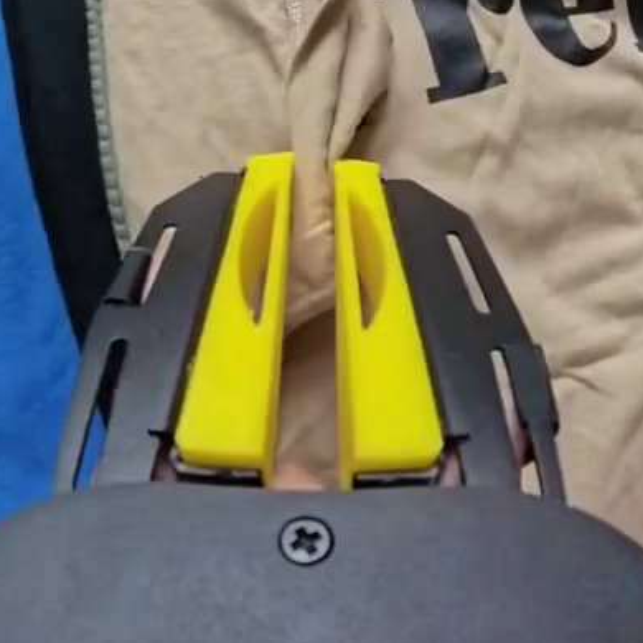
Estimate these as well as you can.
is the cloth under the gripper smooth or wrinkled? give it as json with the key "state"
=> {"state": "wrinkled"}
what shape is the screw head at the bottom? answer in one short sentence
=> the screw head is round.
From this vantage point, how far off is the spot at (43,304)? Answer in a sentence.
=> The picture puts the spot at (43,304) at a depth of 144 millimeters.
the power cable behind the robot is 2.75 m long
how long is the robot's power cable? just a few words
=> 2.75 m long
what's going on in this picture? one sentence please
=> a black gripper with two yellow fingers is over some beige fabric with black lettering, with a bit of blue at the left.
